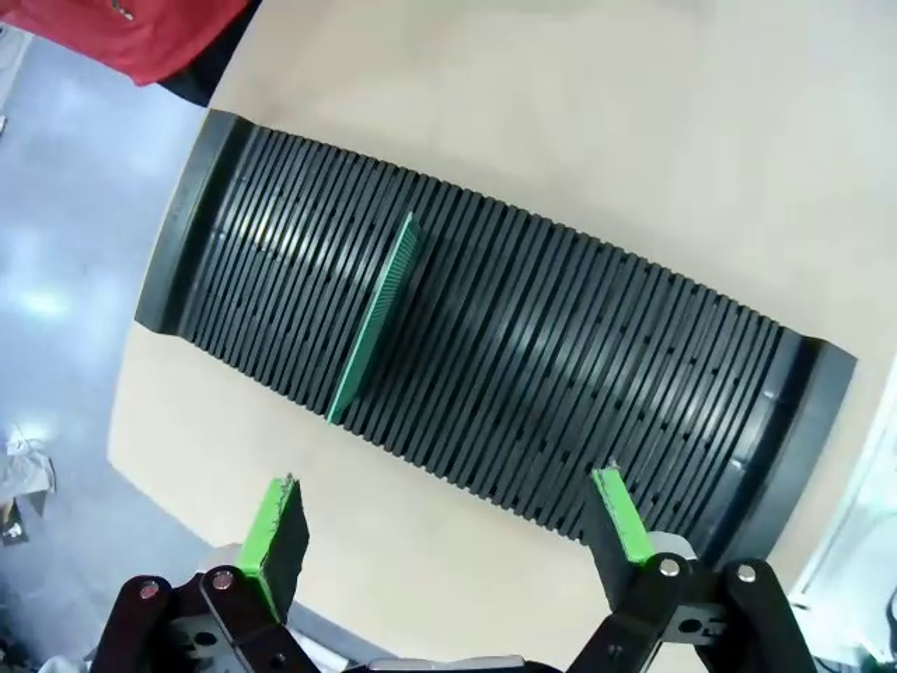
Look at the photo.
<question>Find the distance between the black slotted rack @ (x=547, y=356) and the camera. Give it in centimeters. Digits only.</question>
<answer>30.4</answer>
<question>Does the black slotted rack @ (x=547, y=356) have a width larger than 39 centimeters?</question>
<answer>No.</answer>
